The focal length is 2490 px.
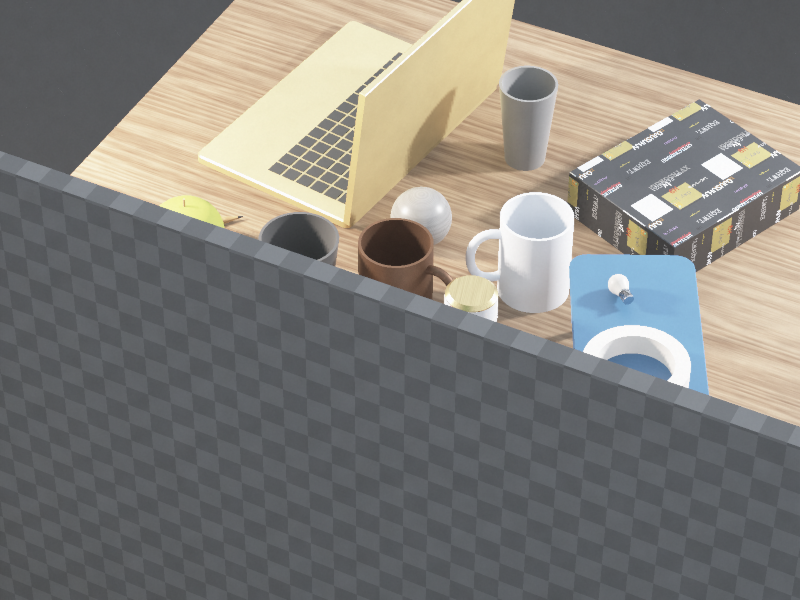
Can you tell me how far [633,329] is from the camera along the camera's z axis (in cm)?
245.7

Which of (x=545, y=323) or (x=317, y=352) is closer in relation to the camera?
(x=317, y=352)

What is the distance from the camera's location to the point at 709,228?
104.72 inches

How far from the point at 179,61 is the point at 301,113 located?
0.187m

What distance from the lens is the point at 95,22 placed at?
407.0 centimetres

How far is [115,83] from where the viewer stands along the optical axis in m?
3.952

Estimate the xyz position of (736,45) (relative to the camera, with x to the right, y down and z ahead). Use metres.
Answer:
(0.545, -0.412, 4.034)

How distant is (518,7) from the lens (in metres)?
4.107

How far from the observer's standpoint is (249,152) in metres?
2.819

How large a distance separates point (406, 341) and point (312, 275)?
0.301 feet

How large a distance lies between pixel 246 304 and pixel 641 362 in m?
0.555

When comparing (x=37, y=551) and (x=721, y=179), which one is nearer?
(x=37, y=551)

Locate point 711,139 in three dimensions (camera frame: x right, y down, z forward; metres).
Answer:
(0.346, -0.178, 2.766)

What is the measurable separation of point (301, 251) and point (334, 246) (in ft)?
0.246

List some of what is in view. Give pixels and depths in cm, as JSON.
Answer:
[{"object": "box", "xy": [685, 188], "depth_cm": 270.3}, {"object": "bulb", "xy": [620, 288], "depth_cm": 251.2}]

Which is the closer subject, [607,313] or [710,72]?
[607,313]

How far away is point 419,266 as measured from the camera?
8.385ft

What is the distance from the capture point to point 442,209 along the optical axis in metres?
2.682
